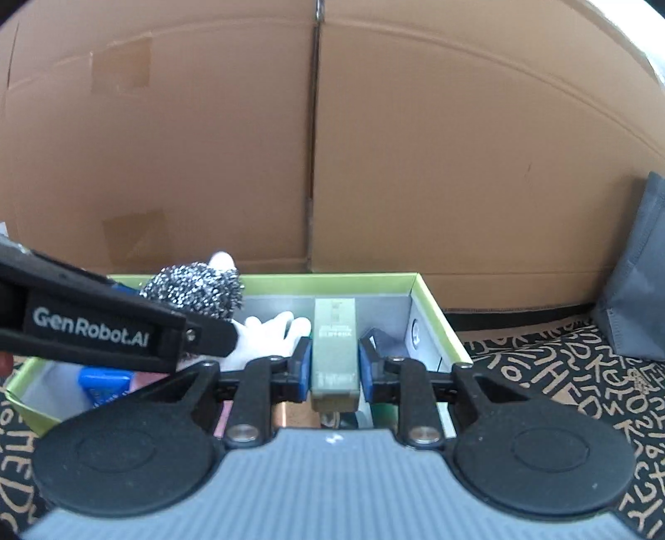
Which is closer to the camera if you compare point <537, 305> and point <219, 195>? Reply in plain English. I'd say point <219, 195>.
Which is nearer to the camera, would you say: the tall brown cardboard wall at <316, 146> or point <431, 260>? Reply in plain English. That's the tall brown cardboard wall at <316, 146>.
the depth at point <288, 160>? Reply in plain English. It's roughly 24.2 cm from the lens.
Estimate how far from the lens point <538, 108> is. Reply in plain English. That's 23.7 cm.
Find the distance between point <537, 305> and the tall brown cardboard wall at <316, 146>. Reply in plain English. Roughly 33.4 cm.
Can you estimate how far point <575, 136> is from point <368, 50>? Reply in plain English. Best guess: 25.3 cm.
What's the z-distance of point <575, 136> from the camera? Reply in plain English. Looks like 25.1 cm.
